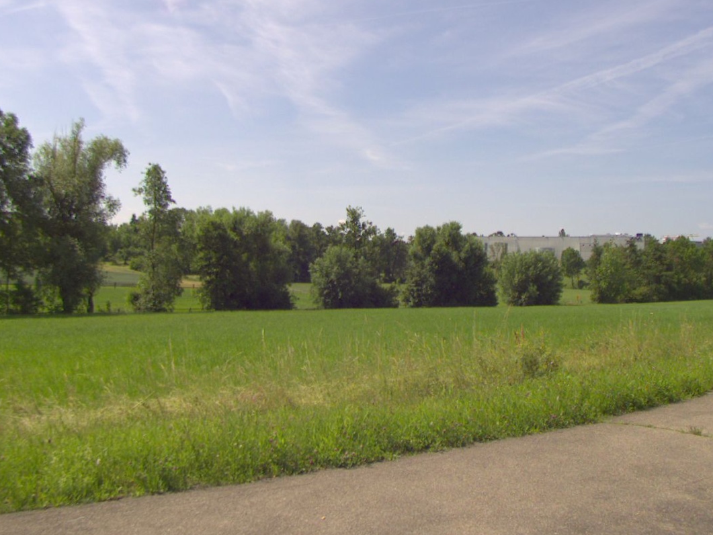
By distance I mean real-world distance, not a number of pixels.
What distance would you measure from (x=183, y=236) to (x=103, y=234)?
8.29m

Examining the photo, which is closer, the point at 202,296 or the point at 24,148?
the point at 24,148

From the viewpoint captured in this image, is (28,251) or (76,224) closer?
(28,251)

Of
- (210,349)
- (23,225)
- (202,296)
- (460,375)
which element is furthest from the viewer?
(202,296)

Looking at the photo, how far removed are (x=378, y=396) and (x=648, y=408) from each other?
3.12 m

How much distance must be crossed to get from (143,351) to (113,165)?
5530 cm

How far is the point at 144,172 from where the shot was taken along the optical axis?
7171 centimetres

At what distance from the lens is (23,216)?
60333mm

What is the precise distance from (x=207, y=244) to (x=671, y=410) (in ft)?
233

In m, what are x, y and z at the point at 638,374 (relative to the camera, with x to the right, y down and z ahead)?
(3.65, 1.33, 8.69)

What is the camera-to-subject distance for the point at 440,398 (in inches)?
300

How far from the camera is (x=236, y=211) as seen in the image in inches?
3130

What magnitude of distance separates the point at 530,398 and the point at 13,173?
227ft

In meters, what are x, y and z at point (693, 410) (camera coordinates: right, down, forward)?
(3.82, 1.56, 7.61)

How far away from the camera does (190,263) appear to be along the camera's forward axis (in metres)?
78.2

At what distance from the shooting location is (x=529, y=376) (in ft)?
31.6

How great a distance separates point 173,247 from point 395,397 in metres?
72.5

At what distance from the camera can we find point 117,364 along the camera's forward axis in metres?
15.8

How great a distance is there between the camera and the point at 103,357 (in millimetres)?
17755

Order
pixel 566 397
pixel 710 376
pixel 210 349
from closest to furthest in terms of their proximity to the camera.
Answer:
pixel 566 397, pixel 710 376, pixel 210 349

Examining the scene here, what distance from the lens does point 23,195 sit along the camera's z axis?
61694mm

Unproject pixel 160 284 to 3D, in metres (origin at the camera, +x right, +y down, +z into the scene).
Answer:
(-22.00, 1.86, 74.06)
